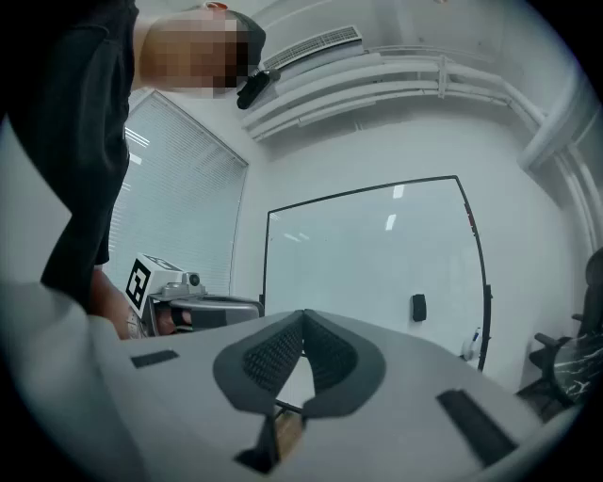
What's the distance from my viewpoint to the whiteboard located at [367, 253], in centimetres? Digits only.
66.5
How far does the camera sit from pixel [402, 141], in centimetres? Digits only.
98.3
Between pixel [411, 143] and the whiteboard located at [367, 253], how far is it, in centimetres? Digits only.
118.2
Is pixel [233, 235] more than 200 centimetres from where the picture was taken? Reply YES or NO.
NO
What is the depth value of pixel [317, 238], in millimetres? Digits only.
806
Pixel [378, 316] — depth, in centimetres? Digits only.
57.0
